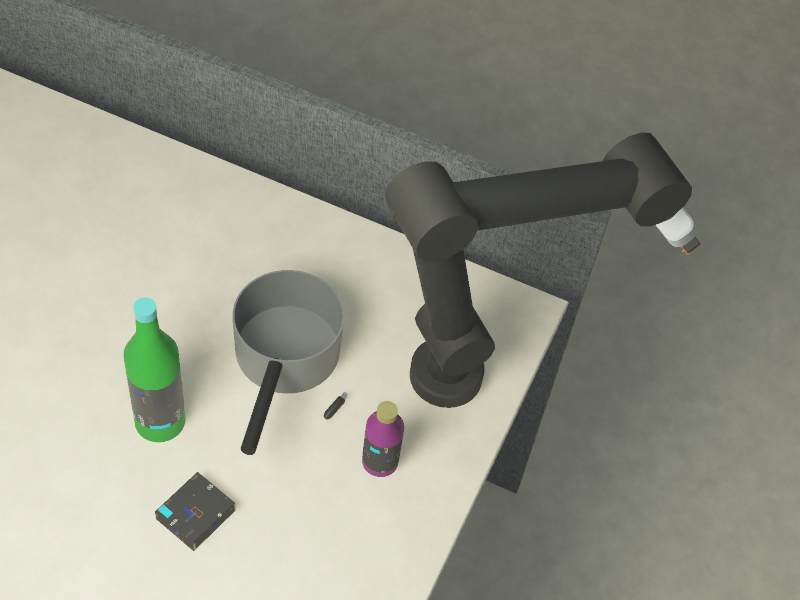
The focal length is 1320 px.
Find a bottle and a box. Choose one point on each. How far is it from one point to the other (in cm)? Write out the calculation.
Bottle: at (383, 440), depth ≈ 188.4 cm
Box: at (195, 511), depth ≈ 188.5 cm
Gap across the image ≈ 28.7 cm
Depth gap = 188.5 - 188.4 = 0.1 cm
Total distance = sqrt(gap across the image^2 + depth gap^2) = sqrt(28.7^2 + 0.1^2) = 28.7 cm
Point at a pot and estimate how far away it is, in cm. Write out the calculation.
Location: (285, 332)
Edge pixels: (239, 364), (338, 358)
Apparent span = sqrt((338 - 239)^2 + (364 - 358)^2) = 99 px
Actual span ≈ 15.1 cm
Depth = focal length * actual span / apparent span = 1320 * 15.1 / 99 = 201.3 cm
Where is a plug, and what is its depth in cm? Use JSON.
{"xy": [335, 406], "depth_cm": 202.0}
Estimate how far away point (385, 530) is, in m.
1.92
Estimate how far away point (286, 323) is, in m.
2.11
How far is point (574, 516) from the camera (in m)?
2.90
